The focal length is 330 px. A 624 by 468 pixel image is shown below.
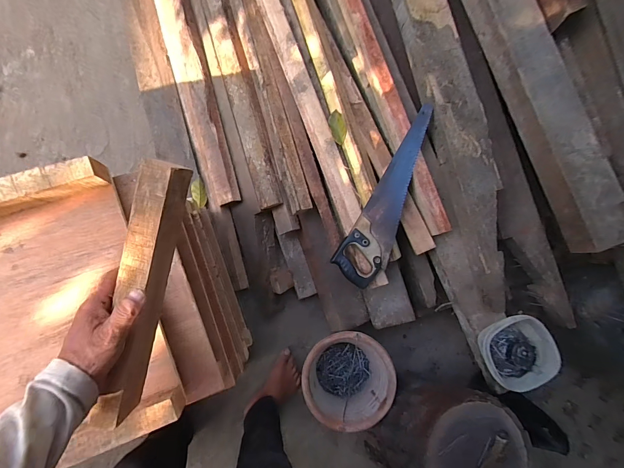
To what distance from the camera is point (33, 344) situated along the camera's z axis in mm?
507

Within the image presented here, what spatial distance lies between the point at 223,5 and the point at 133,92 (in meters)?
0.399

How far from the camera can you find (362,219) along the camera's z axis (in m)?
0.835

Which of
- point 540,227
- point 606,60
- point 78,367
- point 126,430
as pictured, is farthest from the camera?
point 540,227

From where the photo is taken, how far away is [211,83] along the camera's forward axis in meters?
0.983

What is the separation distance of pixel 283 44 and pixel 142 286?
0.765 metres

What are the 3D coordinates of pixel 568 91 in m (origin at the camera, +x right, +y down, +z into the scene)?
(0.646, -0.358, 0.838)

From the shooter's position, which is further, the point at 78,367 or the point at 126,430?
the point at 126,430

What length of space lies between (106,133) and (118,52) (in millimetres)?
272

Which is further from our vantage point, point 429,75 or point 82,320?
point 429,75

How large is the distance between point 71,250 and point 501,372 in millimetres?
986

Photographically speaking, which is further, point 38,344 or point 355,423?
point 355,423

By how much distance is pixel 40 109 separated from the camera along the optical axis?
3.393ft

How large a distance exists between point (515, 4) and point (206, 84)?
2.730ft

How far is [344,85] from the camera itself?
0.932 m

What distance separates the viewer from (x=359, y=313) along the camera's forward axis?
97.0 centimetres

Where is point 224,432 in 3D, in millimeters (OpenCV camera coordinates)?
(-264, 603, 1009)

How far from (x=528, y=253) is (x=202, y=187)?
986 mm

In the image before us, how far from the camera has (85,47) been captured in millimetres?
1076

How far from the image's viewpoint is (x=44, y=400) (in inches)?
12.80

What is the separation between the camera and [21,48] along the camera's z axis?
1.047 metres

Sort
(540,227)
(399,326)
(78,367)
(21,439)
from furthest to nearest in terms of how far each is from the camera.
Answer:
(399,326) → (540,227) → (78,367) → (21,439)

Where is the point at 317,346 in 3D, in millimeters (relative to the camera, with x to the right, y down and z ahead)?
(16, 318, 939)
